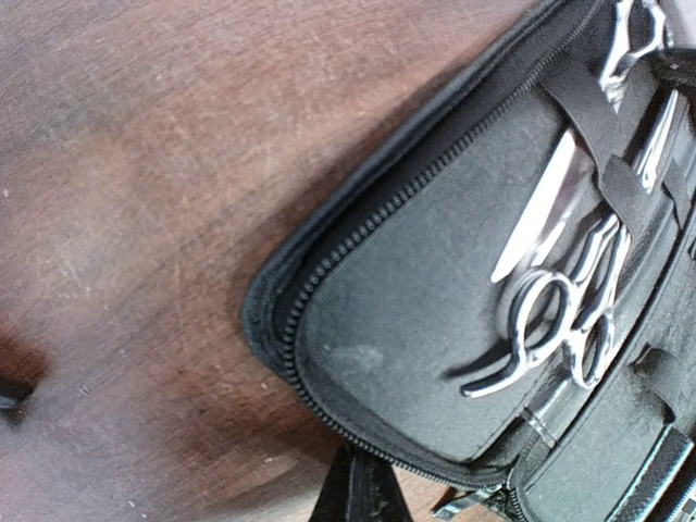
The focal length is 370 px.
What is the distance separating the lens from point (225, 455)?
0.082 metres

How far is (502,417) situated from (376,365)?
51 millimetres

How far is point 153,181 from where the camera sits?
0.213 ft

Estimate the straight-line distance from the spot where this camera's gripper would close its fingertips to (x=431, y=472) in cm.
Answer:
2.2

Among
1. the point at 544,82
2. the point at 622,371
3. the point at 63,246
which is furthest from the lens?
the point at 622,371

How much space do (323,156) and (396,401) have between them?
0.065m

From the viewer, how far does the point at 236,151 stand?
0.070 m

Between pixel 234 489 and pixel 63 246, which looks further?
pixel 234 489

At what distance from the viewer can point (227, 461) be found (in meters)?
0.082

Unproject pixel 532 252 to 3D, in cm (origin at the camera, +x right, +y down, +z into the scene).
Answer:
(4.9, -0.5, 9.5)

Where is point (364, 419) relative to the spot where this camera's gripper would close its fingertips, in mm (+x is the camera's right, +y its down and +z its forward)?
(1, -15, -3)

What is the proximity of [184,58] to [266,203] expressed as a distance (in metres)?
0.037

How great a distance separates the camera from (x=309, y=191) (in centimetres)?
7.7

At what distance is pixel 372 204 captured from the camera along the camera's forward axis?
0.076m

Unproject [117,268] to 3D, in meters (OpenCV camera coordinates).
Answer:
(-0.050, -0.001, 0.065)

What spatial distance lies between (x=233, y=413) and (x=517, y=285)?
0.082 m

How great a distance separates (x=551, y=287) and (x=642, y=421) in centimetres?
9.3

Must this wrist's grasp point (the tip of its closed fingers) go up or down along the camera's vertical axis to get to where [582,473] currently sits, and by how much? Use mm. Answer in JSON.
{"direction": "down", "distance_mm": 33}

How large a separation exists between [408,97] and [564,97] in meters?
0.047

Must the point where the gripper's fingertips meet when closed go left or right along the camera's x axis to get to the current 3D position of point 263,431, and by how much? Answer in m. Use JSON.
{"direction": "left", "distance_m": 0.025}

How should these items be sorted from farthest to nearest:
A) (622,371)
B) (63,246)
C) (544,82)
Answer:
1. (622,371)
2. (544,82)
3. (63,246)

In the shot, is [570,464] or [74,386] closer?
[74,386]

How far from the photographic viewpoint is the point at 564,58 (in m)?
0.081

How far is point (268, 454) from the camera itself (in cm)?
8.6

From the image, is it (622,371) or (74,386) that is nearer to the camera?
(74,386)

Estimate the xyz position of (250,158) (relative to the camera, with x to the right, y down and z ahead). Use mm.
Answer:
(-22, -23, 71)

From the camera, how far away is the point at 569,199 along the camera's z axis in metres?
0.095
